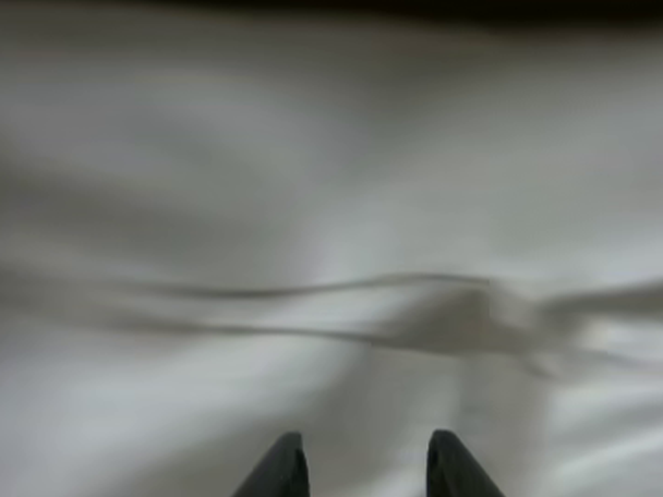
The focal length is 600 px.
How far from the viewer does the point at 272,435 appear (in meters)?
0.15

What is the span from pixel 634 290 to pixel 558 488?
0.213 ft

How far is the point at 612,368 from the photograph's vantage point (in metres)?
0.16

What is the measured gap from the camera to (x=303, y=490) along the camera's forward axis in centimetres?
8.8

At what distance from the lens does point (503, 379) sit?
15.3cm

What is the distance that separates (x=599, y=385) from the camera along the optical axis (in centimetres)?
16.0

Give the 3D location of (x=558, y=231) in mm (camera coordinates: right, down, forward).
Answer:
(55, -4, 140)

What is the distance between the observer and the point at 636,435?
0.17 metres

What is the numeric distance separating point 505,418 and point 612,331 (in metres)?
0.04

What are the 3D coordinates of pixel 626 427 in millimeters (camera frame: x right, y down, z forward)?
(86, 52, 168)

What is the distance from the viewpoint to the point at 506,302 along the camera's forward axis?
145 mm

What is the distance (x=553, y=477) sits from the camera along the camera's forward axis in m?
0.17

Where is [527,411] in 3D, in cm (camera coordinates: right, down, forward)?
(5.3, 4.4, 15.8)

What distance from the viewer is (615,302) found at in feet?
0.49
